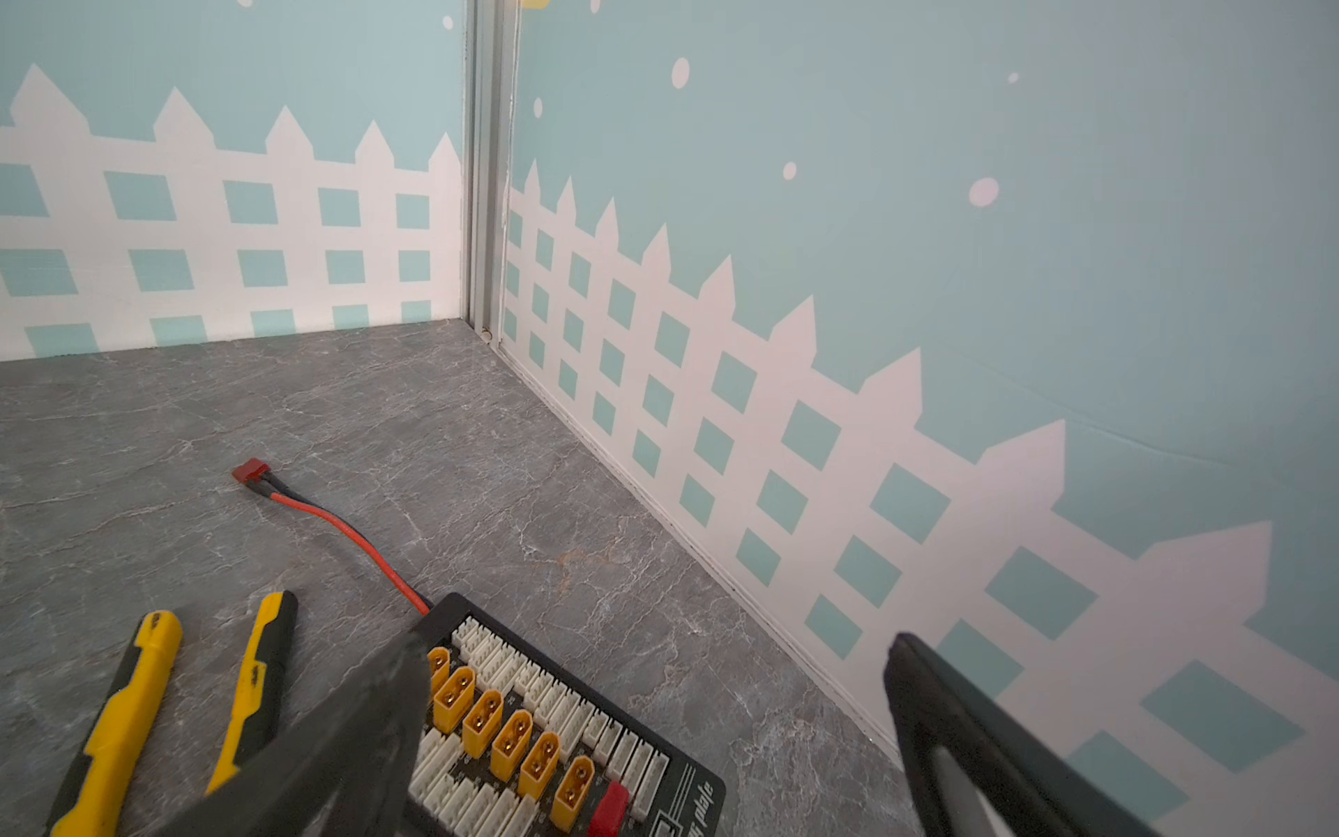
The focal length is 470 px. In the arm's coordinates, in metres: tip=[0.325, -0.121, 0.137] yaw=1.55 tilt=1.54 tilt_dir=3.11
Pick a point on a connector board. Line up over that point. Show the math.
Connector board: at (551, 725)
Spot straight below the gripper: below the image
Offset right in the image ≈ -0.023 m
Offset up in the image ≈ 0.049 m
Image right, in the arm's axes = (cos(yaw), sin(yaw)) = (cos(1.55), sin(1.55)) = (0.021, 1.000)
Image up, in the arm's axes = (-sin(yaw), cos(yaw)) = (-1.000, 0.021)
Move = offset right × image right + offset up × image up = -0.023 × (0.021, 1.000) + 0.049 × (-1.000, 0.021) = (-0.049, -0.022) m
Goal = tip + move = (0.325, -0.121) + (-0.049, -0.022) = (0.276, -0.143) m
Length of the move = √((-0.049)² + (-0.022)²) = 0.054 m
Lined up before the move (within 0.02 m)? 0.054 ≥ 0.02, so no
